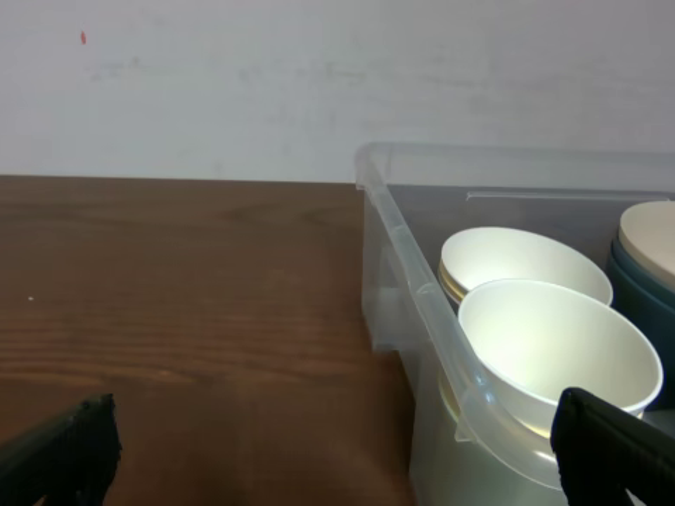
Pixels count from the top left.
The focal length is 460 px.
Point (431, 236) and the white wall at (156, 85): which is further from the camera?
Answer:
the white wall at (156, 85)
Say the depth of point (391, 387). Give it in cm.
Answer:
32.6 centimetres
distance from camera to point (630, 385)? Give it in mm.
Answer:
175 millimetres
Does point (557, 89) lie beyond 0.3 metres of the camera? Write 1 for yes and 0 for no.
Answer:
1
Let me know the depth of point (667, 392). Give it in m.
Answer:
0.321 metres
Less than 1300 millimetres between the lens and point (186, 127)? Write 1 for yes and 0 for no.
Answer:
1
